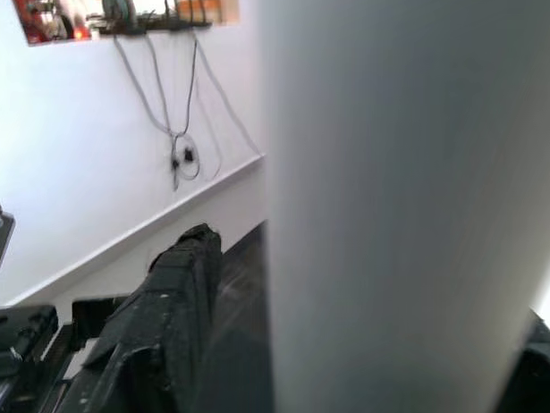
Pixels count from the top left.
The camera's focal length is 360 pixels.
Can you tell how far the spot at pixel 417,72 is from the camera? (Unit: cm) Around 4.6 cm.
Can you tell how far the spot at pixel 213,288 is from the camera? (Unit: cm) Around 9.6 cm.
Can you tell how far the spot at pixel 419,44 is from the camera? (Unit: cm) Around 4.5 cm.
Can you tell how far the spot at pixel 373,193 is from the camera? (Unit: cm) Around 5.3 cm.
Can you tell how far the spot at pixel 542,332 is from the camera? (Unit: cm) Around 6.3 cm.
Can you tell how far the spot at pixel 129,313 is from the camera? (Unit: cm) Around 6.8 cm.
